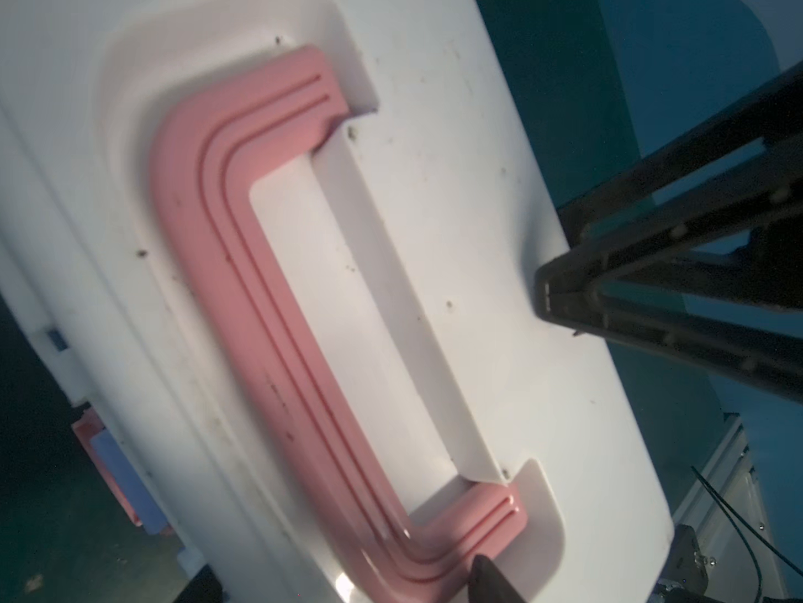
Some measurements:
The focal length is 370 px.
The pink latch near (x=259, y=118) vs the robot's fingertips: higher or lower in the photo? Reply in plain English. In the photo, the pink latch near (x=259, y=118) appears higher than the robot's fingertips.
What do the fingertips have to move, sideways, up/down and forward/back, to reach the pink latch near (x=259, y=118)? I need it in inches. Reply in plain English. In gripper coordinates, the offset from the fingertips to the pink latch near (x=259, y=118) is 0.6 in to the left, 3.7 in up and 0.9 in forward.
